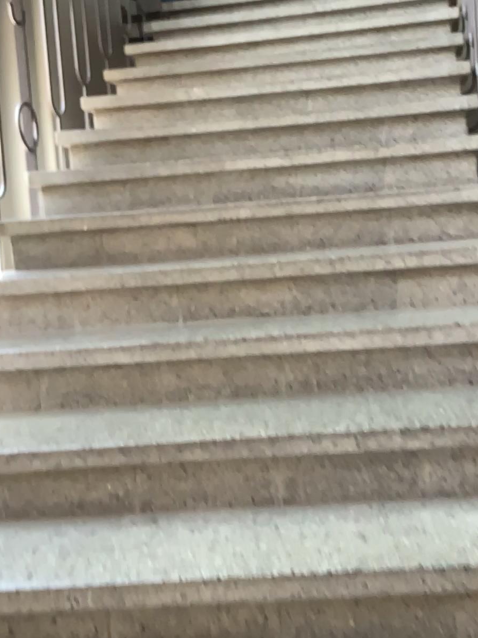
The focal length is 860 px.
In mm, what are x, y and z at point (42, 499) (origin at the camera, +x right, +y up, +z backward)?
(-417, -383, -1873)

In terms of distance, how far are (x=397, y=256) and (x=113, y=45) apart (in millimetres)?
2484

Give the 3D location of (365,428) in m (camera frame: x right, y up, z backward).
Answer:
(0.26, -0.23, -1.80)

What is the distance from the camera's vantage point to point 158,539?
1.73m

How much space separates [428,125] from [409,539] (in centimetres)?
189

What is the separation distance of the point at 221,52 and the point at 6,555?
9.02ft

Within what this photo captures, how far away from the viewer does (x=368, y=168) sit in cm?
286

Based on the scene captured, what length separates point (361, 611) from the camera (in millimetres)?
1526

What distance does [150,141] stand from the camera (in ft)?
10.5

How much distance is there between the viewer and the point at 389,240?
252 centimetres

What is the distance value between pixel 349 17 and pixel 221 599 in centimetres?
323

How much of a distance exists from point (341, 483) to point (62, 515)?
1.97ft

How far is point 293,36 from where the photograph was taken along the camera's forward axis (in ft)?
12.8

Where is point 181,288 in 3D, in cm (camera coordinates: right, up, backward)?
(-16, 9, -244)

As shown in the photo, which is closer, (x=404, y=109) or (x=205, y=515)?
(x=205, y=515)

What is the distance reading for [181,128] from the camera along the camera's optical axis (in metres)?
3.25

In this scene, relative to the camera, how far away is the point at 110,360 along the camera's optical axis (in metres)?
2.14

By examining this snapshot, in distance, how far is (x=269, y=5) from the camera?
4.38 meters

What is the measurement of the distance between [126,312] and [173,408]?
0.47 meters
